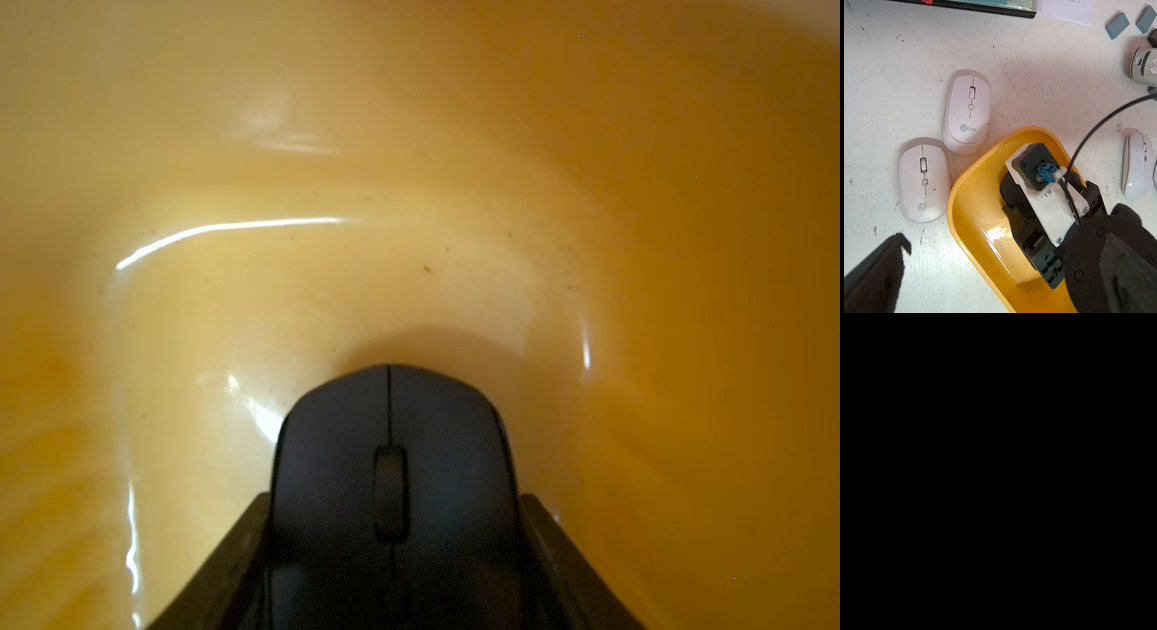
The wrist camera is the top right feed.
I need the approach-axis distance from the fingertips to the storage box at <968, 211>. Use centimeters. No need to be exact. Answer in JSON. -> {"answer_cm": 16}
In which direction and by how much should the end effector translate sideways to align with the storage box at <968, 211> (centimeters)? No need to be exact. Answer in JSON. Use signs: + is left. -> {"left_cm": 5}
